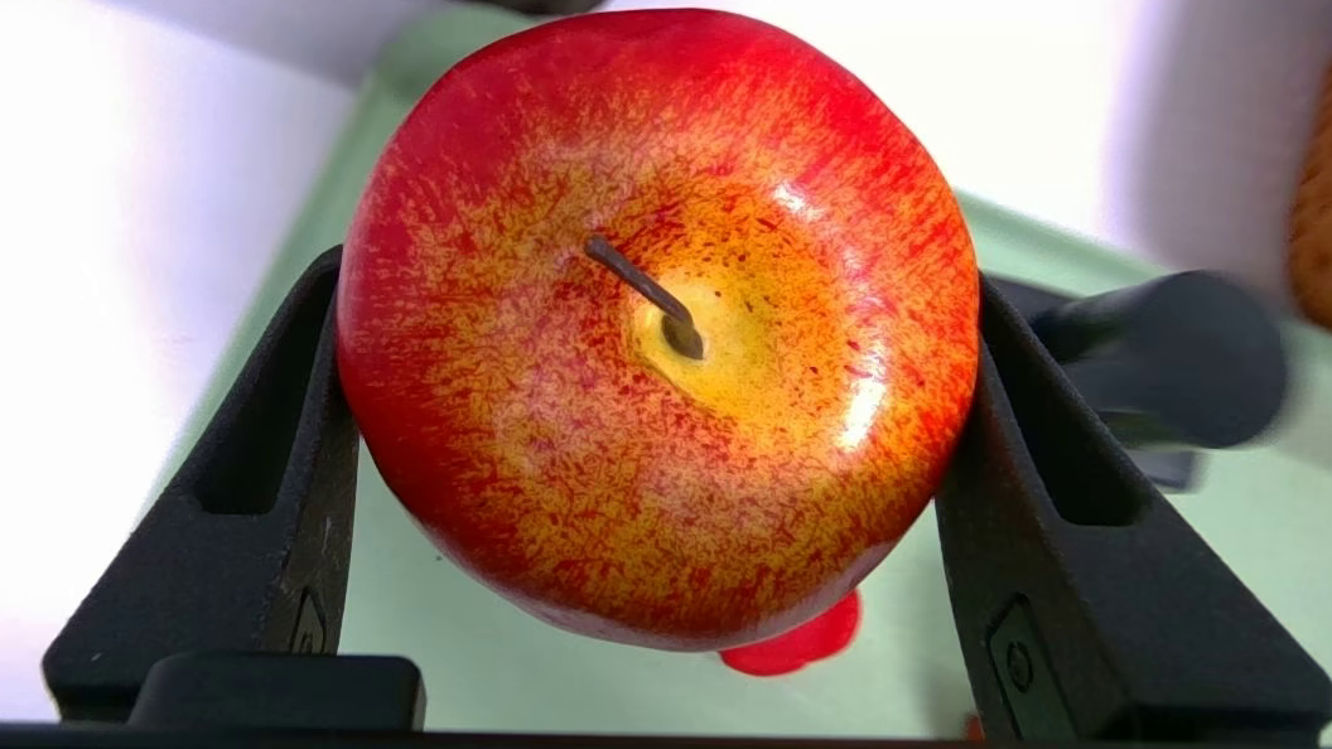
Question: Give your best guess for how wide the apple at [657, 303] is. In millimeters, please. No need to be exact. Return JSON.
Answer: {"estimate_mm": 69}

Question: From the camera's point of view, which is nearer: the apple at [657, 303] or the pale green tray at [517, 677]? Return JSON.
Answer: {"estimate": "apple"}

